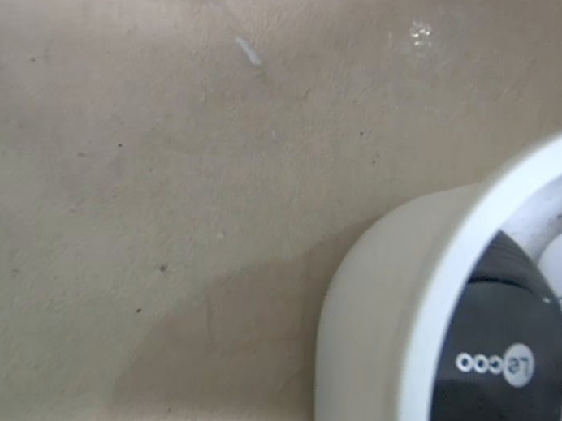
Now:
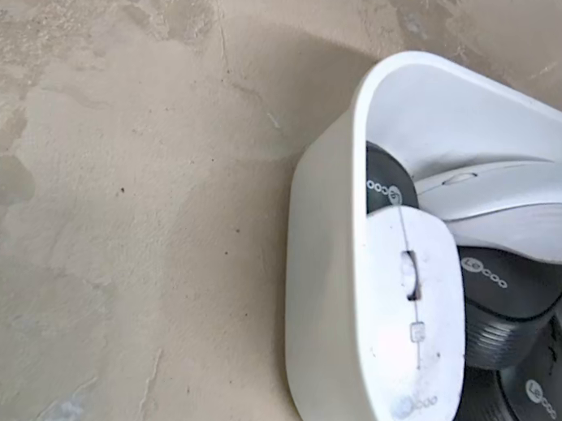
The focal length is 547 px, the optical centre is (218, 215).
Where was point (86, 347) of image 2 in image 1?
out of view
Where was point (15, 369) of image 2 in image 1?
out of view
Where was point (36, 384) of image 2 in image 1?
out of view
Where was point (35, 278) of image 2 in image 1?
out of view
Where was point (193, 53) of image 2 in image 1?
out of view
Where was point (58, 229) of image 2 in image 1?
out of view
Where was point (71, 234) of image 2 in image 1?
out of view
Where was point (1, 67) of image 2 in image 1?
out of view
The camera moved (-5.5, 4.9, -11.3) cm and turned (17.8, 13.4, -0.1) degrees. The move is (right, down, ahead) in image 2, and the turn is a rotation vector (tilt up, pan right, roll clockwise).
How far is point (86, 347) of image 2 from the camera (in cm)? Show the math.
Same point in image 1: out of view, so can't triangulate
Estimated depth ≈ 19.5 cm
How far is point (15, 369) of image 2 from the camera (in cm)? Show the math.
Same point in image 1: out of view, so can't triangulate
Estimated depth ≈ 18.3 cm
